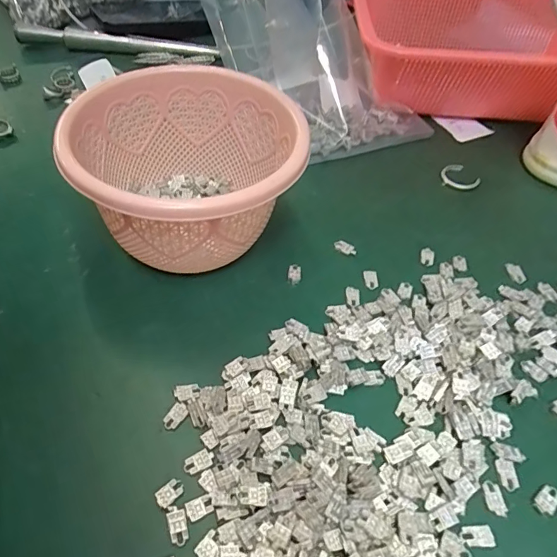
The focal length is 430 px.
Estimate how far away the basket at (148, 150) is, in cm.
29.2
